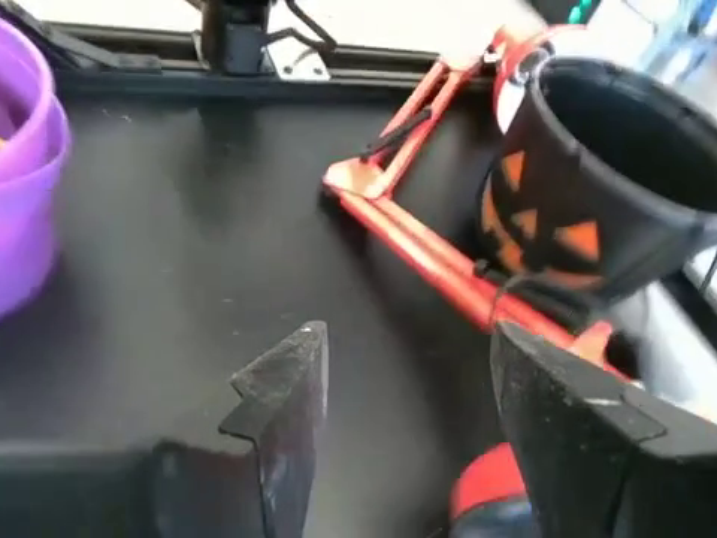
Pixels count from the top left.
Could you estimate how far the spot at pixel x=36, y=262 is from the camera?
About 270 mm.
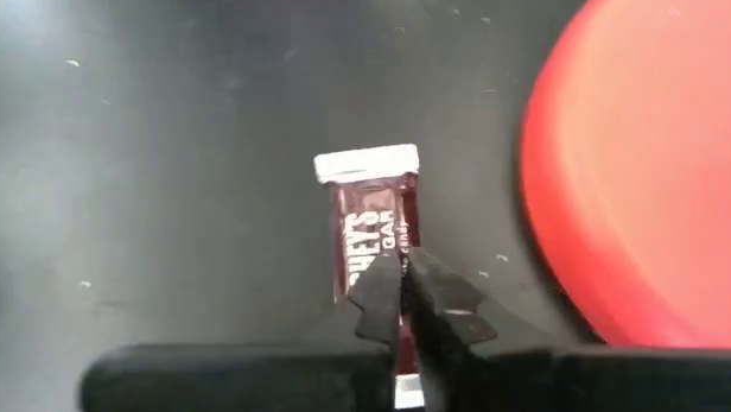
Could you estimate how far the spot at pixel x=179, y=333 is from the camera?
About 125 mm.
